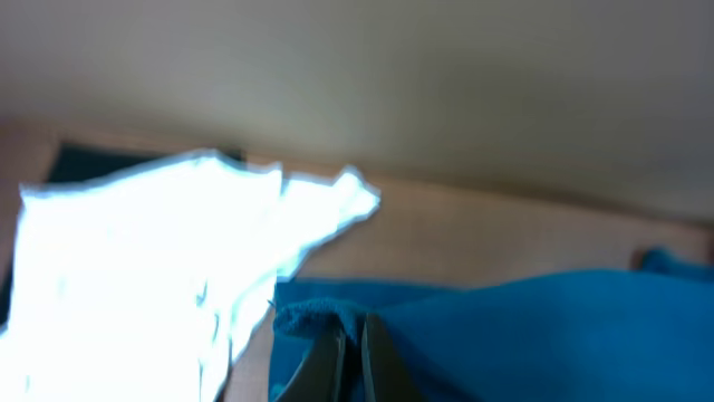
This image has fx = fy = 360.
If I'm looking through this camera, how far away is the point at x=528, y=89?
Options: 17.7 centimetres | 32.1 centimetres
32.1 centimetres
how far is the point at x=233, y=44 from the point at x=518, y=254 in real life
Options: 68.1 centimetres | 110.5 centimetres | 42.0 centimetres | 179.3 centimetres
42.0 centimetres
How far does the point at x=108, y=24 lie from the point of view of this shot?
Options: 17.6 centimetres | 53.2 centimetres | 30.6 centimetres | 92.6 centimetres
30.6 centimetres
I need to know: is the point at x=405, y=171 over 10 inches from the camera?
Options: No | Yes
Yes
